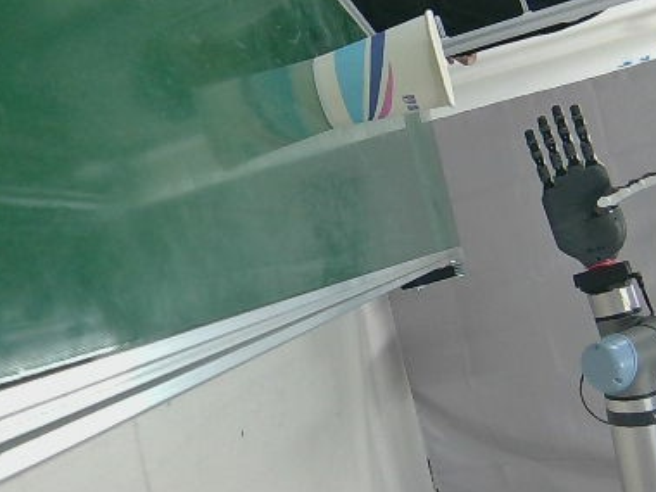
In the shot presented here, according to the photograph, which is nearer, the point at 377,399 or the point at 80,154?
the point at 80,154

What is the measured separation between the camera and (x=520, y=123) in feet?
5.373

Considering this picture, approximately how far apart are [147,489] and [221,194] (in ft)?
1.166

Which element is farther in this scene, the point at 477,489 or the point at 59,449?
the point at 477,489

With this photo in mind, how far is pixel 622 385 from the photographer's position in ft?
3.669

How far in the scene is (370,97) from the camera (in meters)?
0.553

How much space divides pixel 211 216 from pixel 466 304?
1419 millimetres

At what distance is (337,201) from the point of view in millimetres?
528

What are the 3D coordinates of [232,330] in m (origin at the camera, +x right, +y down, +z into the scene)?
(-0.035, 0.031, 0.291)

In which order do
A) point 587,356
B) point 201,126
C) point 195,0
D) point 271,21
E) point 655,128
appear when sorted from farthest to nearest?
point 655,128, point 587,356, point 271,21, point 195,0, point 201,126

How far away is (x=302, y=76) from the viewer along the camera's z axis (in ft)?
1.681

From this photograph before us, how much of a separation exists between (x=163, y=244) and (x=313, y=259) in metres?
0.185

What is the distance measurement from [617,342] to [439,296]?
22.46 inches

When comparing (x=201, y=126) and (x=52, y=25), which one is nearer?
(x=52, y=25)

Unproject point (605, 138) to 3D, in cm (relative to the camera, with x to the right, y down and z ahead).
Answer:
(53.5, -20.8, 159.2)

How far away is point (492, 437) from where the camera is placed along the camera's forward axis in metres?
1.667

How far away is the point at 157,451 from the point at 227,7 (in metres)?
0.377

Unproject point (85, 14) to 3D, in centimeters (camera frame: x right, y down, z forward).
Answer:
(-7.3, -7.0, 23.6)

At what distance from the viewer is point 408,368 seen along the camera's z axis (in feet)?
5.596

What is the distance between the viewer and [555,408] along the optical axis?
1.635 meters

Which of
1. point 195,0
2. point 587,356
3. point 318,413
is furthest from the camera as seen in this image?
point 587,356

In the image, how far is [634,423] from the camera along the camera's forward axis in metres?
1.138

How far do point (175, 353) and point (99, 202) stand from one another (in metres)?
0.053
